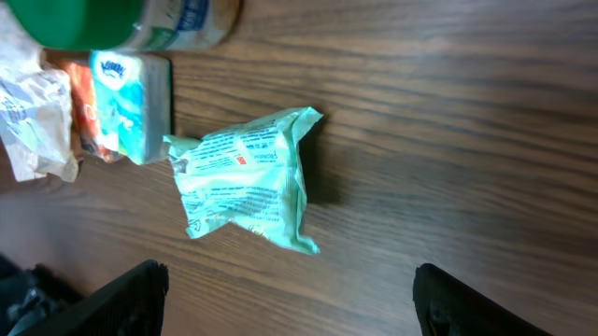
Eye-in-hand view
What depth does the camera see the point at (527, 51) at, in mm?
Its depth is about 114 millimetres.
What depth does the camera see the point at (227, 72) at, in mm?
Its depth is about 187 millimetres.
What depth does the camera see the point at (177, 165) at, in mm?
Its depth is about 197 millimetres.
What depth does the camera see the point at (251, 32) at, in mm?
Its depth is about 170 millimetres.
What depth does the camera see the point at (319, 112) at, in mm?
Its depth is about 165 millimetres.
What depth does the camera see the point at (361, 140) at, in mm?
Its depth is about 158 millimetres.
